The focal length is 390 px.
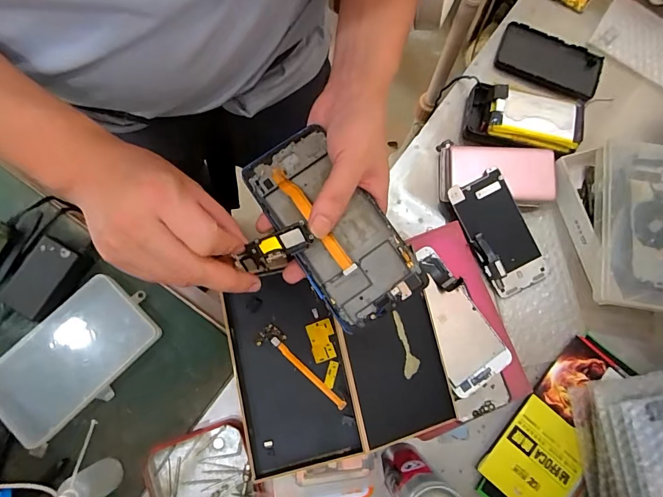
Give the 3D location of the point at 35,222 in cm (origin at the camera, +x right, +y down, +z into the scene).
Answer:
(-35.0, -2.9, 47.2)

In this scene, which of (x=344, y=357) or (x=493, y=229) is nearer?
(x=344, y=357)

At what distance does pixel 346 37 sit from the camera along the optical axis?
0.31 meters

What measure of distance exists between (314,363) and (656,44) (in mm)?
613

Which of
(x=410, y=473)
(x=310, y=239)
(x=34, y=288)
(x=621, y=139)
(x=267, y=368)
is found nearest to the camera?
(x=310, y=239)

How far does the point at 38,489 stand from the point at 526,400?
528 millimetres

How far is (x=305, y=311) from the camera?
391mm

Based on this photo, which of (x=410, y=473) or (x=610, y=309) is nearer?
(x=410, y=473)

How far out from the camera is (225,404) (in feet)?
1.33

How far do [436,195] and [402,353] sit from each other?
19.9 cm

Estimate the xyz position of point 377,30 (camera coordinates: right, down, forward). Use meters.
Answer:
(0.035, -0.162, 0.298)

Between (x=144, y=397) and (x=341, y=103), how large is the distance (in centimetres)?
38.2

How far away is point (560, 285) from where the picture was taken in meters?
0.45

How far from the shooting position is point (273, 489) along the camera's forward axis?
37.3 cm

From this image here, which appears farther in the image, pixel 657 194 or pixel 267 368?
pixel 657 194

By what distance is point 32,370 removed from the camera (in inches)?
16.63

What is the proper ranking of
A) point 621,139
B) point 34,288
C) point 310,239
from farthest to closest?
point 621,139, point 34,288, point 310,239

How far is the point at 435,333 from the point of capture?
15.82 inches

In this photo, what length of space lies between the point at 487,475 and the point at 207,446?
0.984ft

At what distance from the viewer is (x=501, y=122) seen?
459 mm

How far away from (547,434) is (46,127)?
52.3 cm

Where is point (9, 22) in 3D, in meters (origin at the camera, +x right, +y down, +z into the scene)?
(-0.202, -0.142, 0.258)

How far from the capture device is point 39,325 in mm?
432
